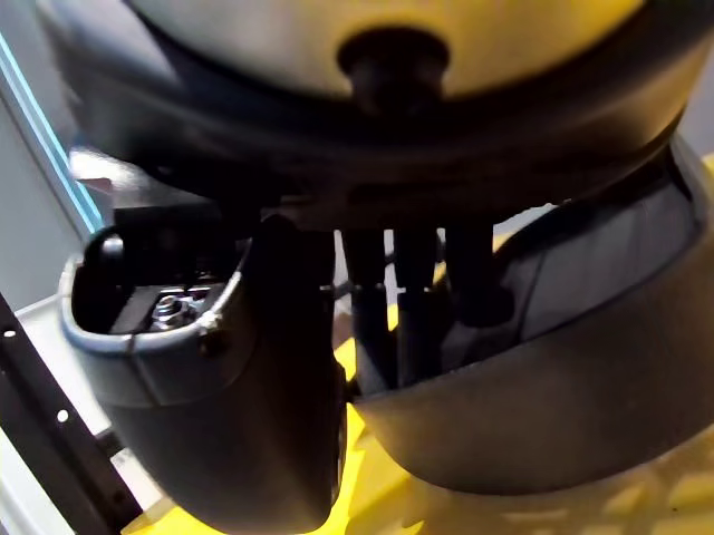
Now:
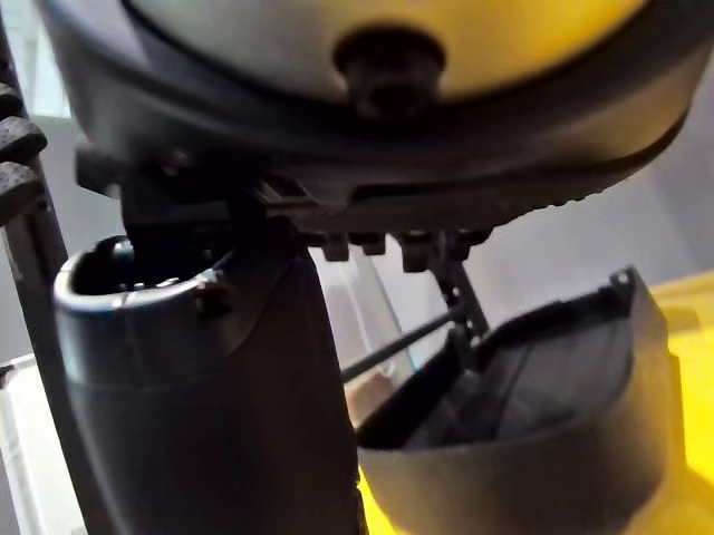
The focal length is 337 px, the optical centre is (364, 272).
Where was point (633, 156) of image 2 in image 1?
on the gripper
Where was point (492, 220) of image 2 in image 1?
on the gripper
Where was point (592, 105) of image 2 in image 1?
on the gripper
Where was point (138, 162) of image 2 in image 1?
on the gripper
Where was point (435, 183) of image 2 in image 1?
on the gripper
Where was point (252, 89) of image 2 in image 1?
on the gripper
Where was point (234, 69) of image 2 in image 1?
on the gripper
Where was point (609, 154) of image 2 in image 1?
on the gripper
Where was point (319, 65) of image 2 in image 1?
moved
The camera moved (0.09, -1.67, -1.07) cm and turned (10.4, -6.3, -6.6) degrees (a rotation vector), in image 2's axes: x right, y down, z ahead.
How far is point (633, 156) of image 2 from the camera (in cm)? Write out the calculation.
Same point in image 1: it moves with the camera, so can't triangulate
Depth by eye ~ 7.0 cm
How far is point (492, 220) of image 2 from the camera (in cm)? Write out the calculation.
Same point in image 1: it moves with the camera, so can't triangulate
Depth by eye ~ 7.8 cm
